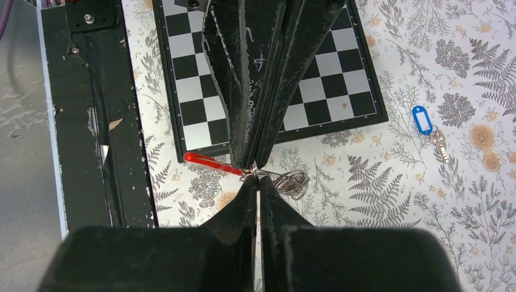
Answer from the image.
What's the approach distance from the fingertips to the blue-tagged key at (x=420, y=114)? Round it.

23 cm

What's the distance from the claw tips to the chessboard at (x=338, y=101)? Round it.

29 cm

do i go right to grab the blue-tagged key at (x=420, y=114)? Write 1 for yes and 0 for no.

1

